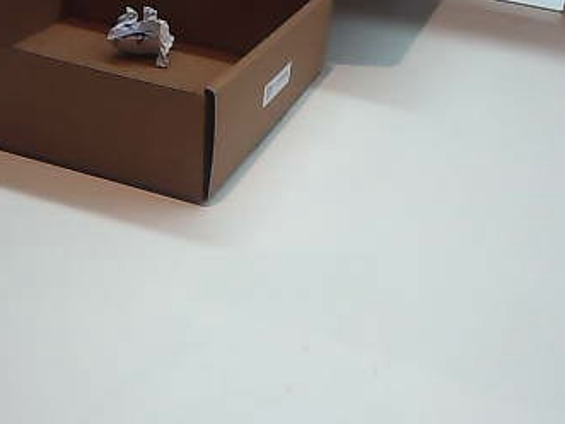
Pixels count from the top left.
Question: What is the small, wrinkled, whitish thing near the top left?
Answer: It looks like a crumpled piece of paper.

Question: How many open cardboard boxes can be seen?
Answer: One

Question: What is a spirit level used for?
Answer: A spirit level is used to check whether a surface is perfectly horizontal or vertical.

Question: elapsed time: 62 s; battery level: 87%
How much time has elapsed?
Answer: 62 s

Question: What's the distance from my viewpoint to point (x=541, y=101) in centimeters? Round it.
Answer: 52 cm.

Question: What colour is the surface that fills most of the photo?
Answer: White

